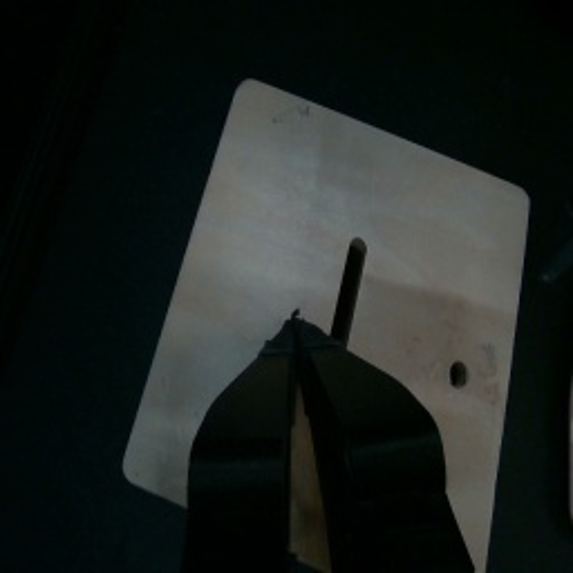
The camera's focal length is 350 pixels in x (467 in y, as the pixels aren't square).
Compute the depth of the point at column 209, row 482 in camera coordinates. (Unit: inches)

2.7 inches.

